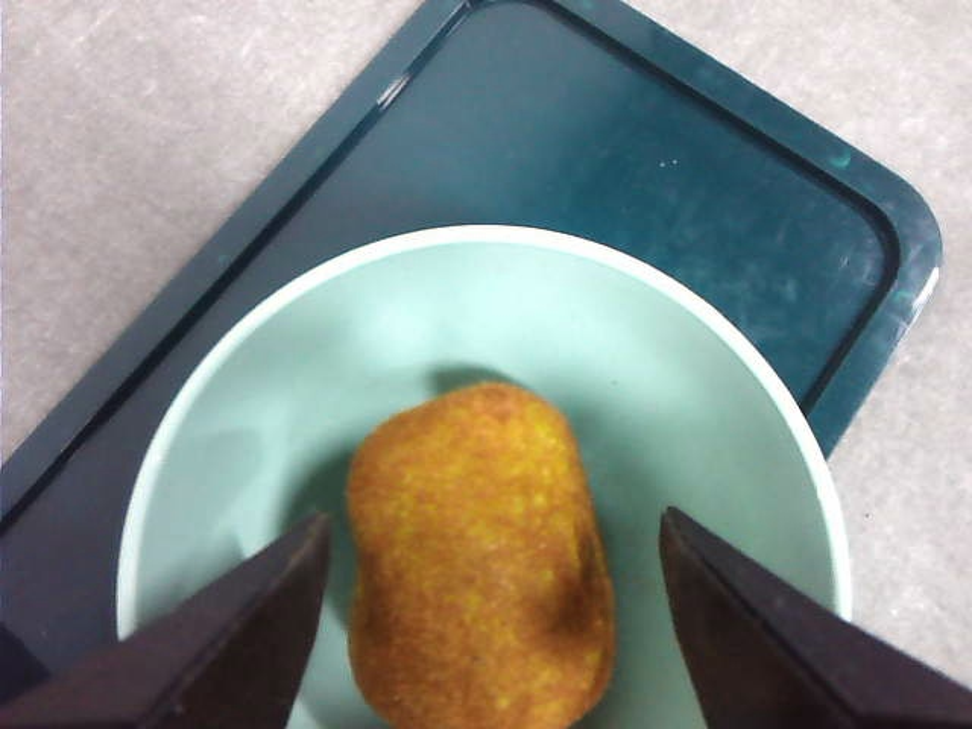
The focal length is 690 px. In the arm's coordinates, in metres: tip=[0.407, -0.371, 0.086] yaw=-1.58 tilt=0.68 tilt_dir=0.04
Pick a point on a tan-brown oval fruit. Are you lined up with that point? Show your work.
Tan-brown oval fruit: at (479, 555)
Where the gripper would land if lowered straight down: (504, 534)
Gap right in the picture ≈ -0.004 m
Gap up in the picture ≈ -0.004 m
Picture right, in the arm's axes = (cos(yaw), sin(yaw)) = (cos(-1.58), sin(-1.58)) = (-0.009, -1.000)
Picture up, in the arm's axes = (-sin(yaw), cos(yaw)) = (1.000, -0.009)
Move = gap right × picture right + gap up × picture up = -0.004 × (-0.009, -1.000) + (-0.004) × (1.000, -0.009) = (-0.004, 0.004) m
Goal = tip + move = (0.407, -0.371) + (-0.004, 0.004) = (0.403, -0.367) m
Distance to move = √((-0.004)² + 0.004²) = 0.006 m
Lined up (within 0.02 m)? 0.006 < 0.02, so yes
